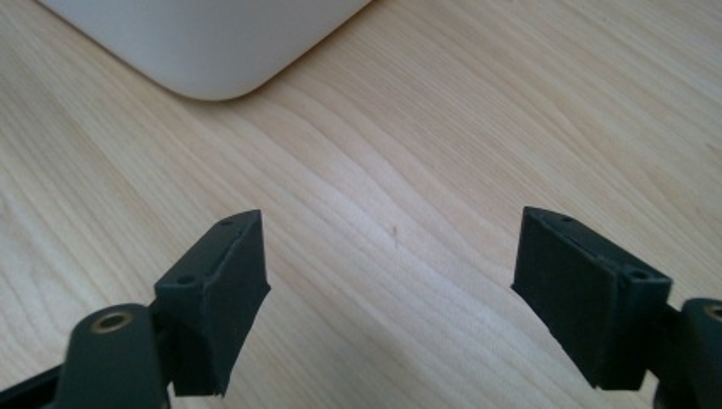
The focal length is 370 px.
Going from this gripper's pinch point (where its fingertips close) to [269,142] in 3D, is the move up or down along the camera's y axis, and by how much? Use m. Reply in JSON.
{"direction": "up", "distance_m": 0.037}

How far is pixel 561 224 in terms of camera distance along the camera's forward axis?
0.087 m

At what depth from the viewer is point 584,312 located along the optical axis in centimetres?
7.4

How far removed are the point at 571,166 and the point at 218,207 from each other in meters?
0.177

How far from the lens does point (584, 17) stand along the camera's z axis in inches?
10.36

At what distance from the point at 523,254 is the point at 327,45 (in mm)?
158

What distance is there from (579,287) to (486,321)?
0.079m

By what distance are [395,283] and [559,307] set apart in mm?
73

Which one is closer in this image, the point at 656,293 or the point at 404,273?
the point at 656,293

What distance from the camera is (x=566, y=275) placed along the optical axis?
80 millimetres

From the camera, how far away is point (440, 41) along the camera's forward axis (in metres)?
0.221

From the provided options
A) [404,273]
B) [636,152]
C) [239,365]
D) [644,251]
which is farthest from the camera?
[636,152]

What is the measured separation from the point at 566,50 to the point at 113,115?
0.264m

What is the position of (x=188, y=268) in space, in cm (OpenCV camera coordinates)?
(-3.2, 1.2, 7.0)

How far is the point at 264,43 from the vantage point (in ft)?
0.521

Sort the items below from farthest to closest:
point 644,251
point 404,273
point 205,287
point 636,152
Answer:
point 636,152
point 644,251
point 404,273
point 205,287

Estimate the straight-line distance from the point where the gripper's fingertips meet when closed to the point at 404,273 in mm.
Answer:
44

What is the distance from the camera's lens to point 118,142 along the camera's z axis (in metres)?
0.155

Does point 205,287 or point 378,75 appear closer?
point 205,287

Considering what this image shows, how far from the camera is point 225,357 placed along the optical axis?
72mm

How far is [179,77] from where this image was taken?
0.506 ft

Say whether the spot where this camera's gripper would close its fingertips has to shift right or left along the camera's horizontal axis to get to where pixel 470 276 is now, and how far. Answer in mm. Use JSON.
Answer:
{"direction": "right", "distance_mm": 38}

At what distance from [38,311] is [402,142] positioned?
156 millimetres

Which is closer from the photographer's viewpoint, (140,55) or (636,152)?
(140,55)

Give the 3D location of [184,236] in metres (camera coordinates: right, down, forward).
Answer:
(-0.067, 0.012, 0.142)

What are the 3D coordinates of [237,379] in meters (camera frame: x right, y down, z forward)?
(-0.041, 0.058, 0.124)

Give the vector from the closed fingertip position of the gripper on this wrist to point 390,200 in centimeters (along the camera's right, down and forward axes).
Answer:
(0.5, -1.1, 5.3)
